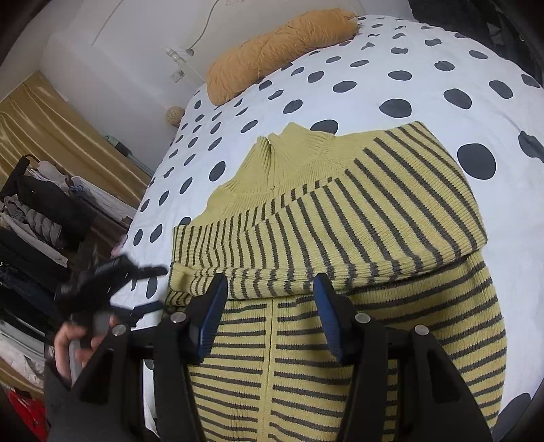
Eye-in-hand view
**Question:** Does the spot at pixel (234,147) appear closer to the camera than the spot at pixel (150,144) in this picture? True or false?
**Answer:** True

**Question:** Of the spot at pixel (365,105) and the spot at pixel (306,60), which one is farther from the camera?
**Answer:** The spot at pixel (306,60)

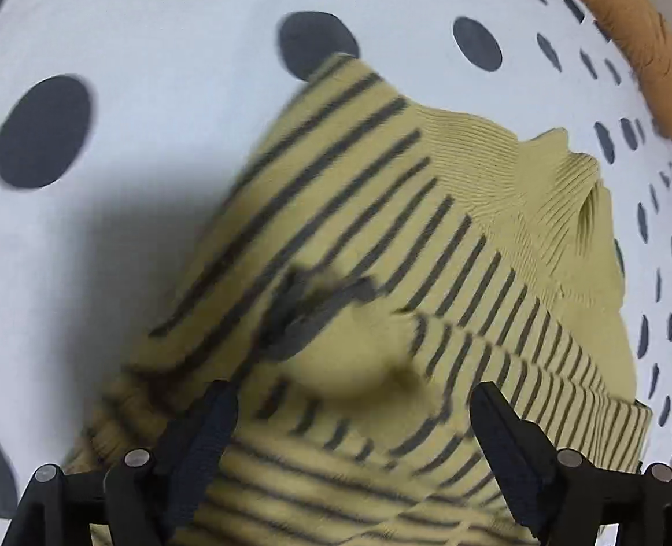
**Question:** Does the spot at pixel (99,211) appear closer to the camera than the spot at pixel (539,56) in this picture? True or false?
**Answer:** True

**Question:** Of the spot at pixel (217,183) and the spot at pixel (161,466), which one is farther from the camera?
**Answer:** The spot at pixel (217,183)

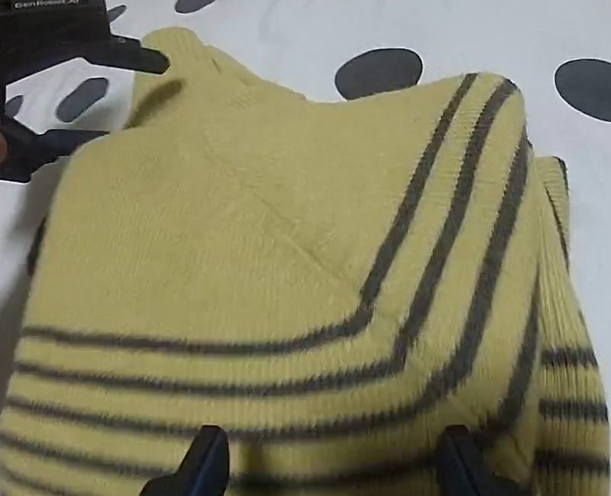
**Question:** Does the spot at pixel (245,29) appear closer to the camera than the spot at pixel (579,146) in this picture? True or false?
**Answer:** False

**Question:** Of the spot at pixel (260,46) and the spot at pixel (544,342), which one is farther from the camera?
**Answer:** The spot at pixel (260,46)

